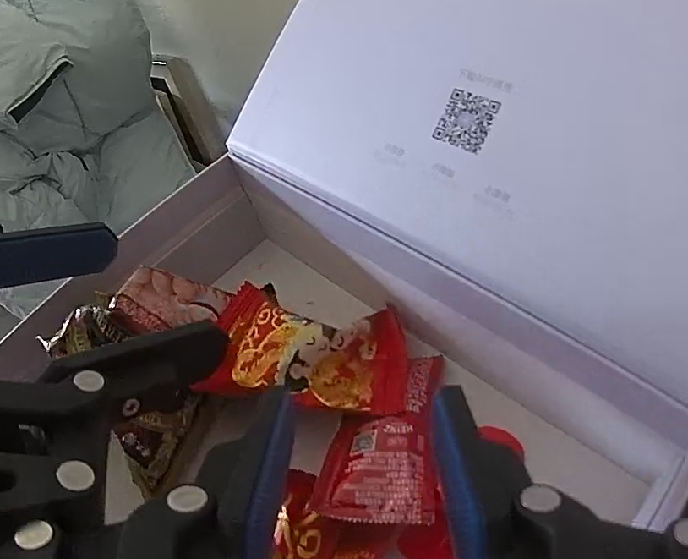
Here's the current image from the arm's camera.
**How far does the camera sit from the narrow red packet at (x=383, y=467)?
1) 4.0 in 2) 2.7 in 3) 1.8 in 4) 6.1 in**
4

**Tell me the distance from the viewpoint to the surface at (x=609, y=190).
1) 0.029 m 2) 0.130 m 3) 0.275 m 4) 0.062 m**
2

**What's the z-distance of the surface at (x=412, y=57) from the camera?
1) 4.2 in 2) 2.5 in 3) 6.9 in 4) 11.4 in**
3

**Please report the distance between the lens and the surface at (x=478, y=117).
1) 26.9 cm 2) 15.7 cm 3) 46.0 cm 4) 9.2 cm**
2

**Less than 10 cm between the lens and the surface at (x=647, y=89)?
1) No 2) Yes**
1

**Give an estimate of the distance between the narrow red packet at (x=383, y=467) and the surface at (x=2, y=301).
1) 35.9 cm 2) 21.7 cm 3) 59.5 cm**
3

